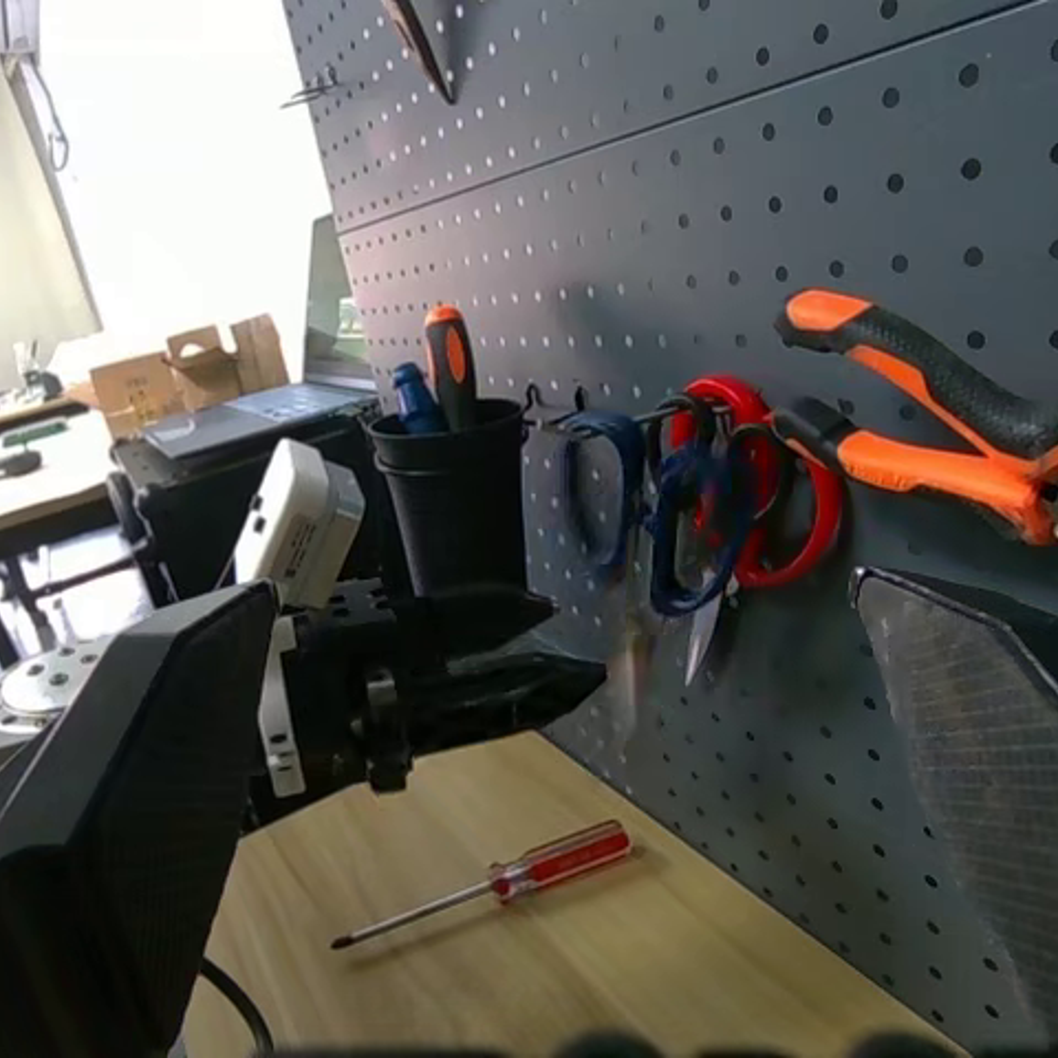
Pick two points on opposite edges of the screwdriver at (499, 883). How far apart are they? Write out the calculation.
Actual size ≈ 17.7 cm
Edges: (334, 947), (626, 835)
Size in the image = √((626 - 334)² + (947 - 835)²) = 313 px
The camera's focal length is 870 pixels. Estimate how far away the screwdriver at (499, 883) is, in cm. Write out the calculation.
Distance = focal length × actual size / size in the image = 870 × 17.7 / 313 = 49.2 cm
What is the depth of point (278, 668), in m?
0.28
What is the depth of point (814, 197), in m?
0.28
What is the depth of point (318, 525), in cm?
26.5
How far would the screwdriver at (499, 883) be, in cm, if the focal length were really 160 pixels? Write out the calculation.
Distance = focal length × actual size / size in the image = 160 × 17.7 / 313 = 9.0 cm
